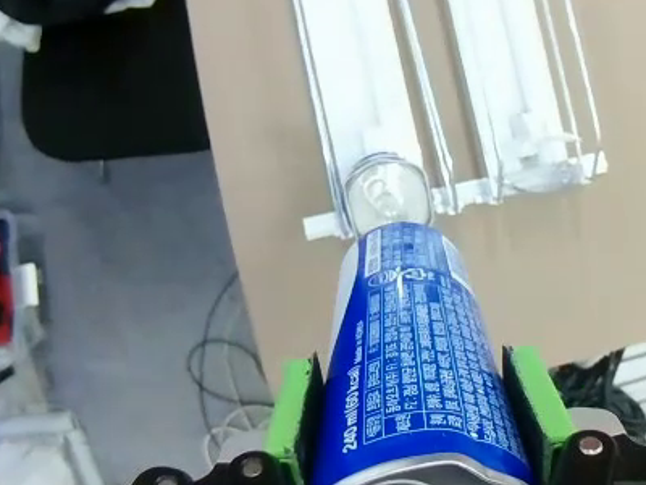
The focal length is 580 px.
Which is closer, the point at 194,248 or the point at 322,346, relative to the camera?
the point at 322,346

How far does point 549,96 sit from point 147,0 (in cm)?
73.2

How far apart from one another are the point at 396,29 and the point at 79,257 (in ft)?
4.065

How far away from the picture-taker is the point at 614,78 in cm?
42.4

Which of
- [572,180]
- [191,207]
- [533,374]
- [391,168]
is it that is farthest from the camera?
[191,207]

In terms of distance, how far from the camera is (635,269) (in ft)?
1.462

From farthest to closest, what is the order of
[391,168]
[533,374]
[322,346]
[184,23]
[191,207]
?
[191,207]
[184,23]
[322,346]
[391,168]
[533,374]

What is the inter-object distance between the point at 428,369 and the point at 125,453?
5.259ft

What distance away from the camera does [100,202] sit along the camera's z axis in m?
1.414

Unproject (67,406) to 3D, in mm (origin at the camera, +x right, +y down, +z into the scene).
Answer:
(-731, 459, 1506)

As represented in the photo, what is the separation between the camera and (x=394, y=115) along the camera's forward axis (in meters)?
0.437

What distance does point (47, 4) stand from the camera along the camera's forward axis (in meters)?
0.808

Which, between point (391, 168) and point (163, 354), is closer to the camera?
point (391, 168)

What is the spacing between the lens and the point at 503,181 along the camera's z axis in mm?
430

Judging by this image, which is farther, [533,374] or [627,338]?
[627,338]

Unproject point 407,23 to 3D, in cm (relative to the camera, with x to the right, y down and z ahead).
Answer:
(6.3, -17.1, 43.0)

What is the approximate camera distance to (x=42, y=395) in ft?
4.940

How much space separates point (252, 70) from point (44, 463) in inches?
55.25

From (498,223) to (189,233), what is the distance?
1061mm

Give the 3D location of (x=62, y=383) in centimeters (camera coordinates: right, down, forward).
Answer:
(-73.5, 39.2, 149.7)

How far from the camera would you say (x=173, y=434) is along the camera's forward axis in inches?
58.38

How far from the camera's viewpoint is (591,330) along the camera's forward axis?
1.497 ft

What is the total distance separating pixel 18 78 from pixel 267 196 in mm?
1273
